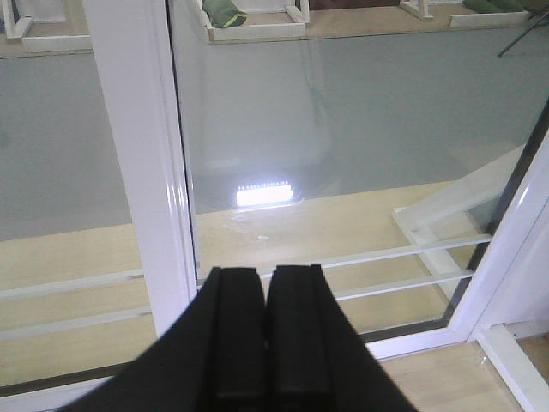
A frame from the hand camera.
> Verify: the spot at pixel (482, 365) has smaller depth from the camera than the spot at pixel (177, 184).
no
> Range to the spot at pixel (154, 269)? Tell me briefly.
66.1 centimeters, roughly.
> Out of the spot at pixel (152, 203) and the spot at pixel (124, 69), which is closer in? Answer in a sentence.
The spot at pixel (124, 69) is nearer the lens.
